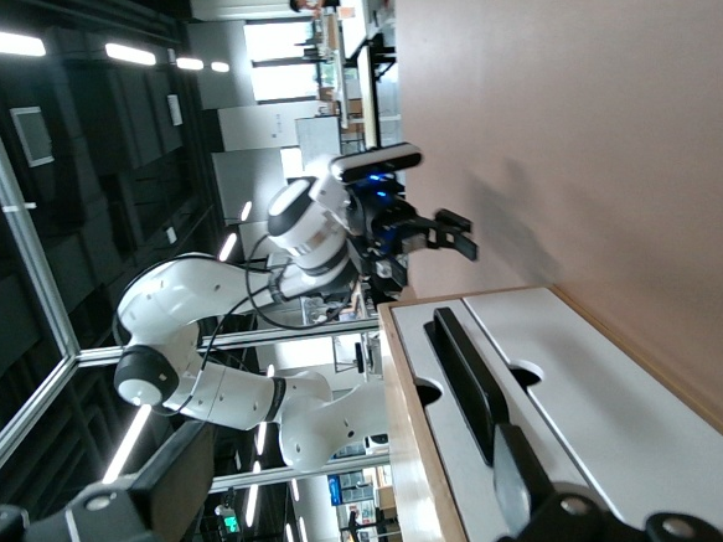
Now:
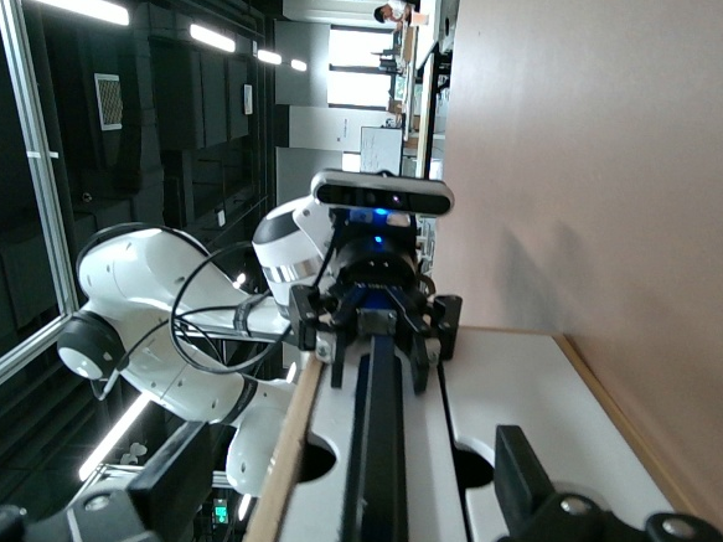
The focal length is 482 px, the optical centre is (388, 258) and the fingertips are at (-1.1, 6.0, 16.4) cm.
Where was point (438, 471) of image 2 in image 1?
[505, 382]
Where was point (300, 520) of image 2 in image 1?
[439, 422]
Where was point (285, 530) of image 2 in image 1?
[433, 428]
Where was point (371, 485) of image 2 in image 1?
[483, 383]
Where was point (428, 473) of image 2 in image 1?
[501, 383]
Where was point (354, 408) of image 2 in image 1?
[435, 355]
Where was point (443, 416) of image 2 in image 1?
[494, 351]
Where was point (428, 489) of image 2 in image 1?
[505, 391]
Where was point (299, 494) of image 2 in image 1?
[429, 410]
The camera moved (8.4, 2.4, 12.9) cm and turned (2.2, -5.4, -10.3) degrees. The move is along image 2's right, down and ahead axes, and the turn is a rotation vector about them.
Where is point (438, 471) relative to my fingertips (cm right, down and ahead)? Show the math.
In image 1: (505, 382)
Lens distortion: small
With the camera's turn undone = (505, 382) rotated by (-2.2, 5.4, 10.3) degrees = (529, 429)
Shift in x = 529 − 438 = 91 px
Pixels from centre = 529 − 388 = 141 px
Depth = (focal length × move right − pixels from centre × move ahead) ÷ shift = (482 × 8.4 − 141 × 12.9) ÷ 91 = (4048.8 − 1818.9) ÷ 91 = 2229.9 ÷ 91 = 24.5 cm
Right of the camera = (x − centre x) × depth ÷ focal length = (438 − 388) × 24.5 ÷ 482 = 2.5 cm
Down from the camera = (y − centre y) × depth ÷ focal length = (471 − 258) × 24.5 ÷ 482 = 10.8 cm
From the fingertips = (right, down, depth) − fingertips = (2.5, 10.8, 24.5) − (-1.1, 6.0, 16.4) = (3.6, 4.8, 8.1) cm
If I closed now, would that point be between the fingertips? no
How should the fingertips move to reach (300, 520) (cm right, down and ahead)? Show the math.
In image 1: (439, 422)
Lens distortion: small
With the camera's turn undone = (439, 422) rotated by (-2.2, 5.4, 10.3) degrees = (454, 456)
Shift in x = 454 − 300 = 154 px
Pixels from centre = 454 − 388 = 66 px
Depth = (focal length × move right − pixels from centre × move ahead) ÷ shift = (482 × 8.4 − 66 × 12.9) ÷ 154 = (4048.8 − 851.4) ÷ 154 = 3197.4 ÷ 154 = 20.8 cm
Right of the camera = (x − centre x) × depth ÷ focal length = (300 − 388) × 20.8 ÷ 482 = -3.8 cm
Down from the camera = (y − centre y) × depth ÷ focal length = (520 − 258) × 20.8 ÷ 482 = 11.3 cm
From the fingertips = (right, down, depth) − fingertips = (-3.8, 11.3, 20.8) − (-1.1, 6.0, 16.4) = (-2.7, 5.3, 4.4) cm
If I closed now, would that point be between the fingertips? no
